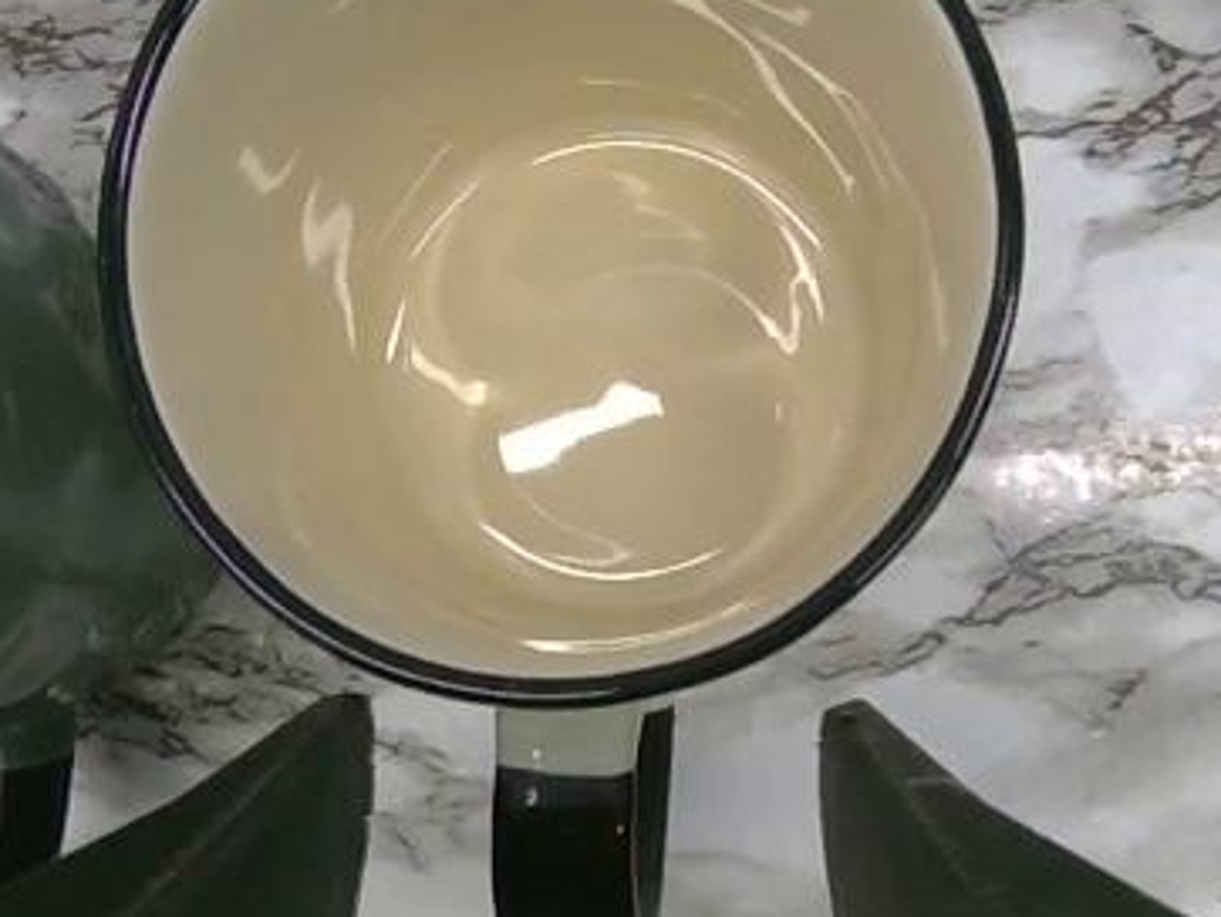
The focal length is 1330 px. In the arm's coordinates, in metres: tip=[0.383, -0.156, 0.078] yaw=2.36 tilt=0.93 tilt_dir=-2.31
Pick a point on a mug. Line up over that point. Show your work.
Mug: pixel (645, 274)
Going straight down, the gripper lands at: (593, 735)
Gap right in the picture ≈ 0.004 m
Gap up in the picture ≈ 0.066 m
Picture right, in the arm's axes = (cos(yaw), sin(yaw)) = (cos(2.36), sin(2.36)) = (-0.710, 0.704)
Picture up, in the arm's axes = (-sin(yaw), cos(yaw)) = (-0.704, -0.710)
Move = gap right × picture right + gap up × picture up = 0.004 × (-0.710, 0.704) + 0.066 × (-0.704, -0.710) = (-0.049, -0.044) m
New position = tip + move = (0.383, -0.156) + (-0.049, -0.044) = (0.334, -0.200) m
Length of the move = √((-0.049)² + (-0.044)²) = 0.066 m
Lined up before the move (within 0.02 m)? 0.066 ≥ 0.02, so no
